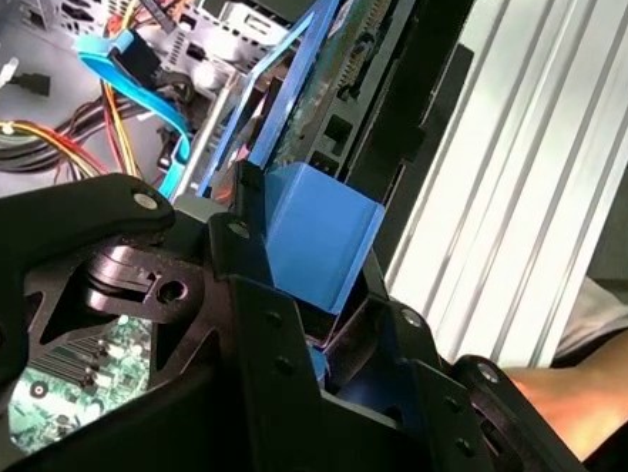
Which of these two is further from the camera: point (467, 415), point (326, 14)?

Point (326, 14)

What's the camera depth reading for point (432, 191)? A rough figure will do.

0.49 meters

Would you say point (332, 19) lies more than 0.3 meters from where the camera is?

No

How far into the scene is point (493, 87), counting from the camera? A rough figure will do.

0.51 meters

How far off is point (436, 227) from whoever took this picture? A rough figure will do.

0.49 meters

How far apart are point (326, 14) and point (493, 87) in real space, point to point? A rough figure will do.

0.38 meters

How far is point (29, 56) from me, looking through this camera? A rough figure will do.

0.38 meters

